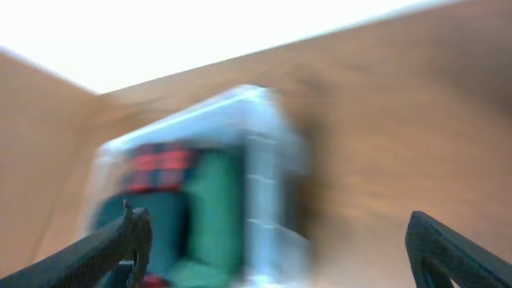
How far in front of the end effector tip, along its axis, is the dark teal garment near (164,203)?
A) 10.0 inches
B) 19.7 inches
A

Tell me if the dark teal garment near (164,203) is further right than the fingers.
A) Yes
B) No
B

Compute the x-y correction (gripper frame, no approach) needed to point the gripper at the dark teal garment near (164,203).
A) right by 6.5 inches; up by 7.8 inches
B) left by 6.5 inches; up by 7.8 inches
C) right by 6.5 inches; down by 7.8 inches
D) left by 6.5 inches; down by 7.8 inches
D

